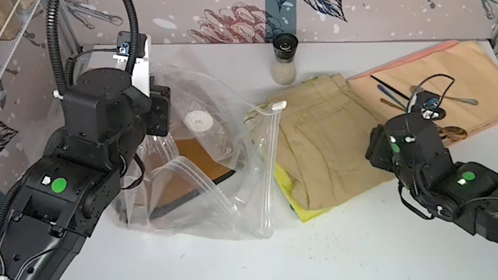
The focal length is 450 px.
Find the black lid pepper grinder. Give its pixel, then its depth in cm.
(285, 43), 107.8 cm
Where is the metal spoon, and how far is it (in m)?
(469, 100), 1.120 m
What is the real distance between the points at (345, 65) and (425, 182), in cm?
61.3
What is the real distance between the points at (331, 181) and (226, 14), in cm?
56.8
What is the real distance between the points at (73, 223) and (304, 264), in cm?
55.1
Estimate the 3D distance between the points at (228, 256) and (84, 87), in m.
0.53
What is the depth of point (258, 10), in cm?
122.4
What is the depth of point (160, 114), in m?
0.61
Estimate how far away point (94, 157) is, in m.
0.48
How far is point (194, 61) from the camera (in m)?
1.20
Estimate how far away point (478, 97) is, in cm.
111.3
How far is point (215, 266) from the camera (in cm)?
85.4
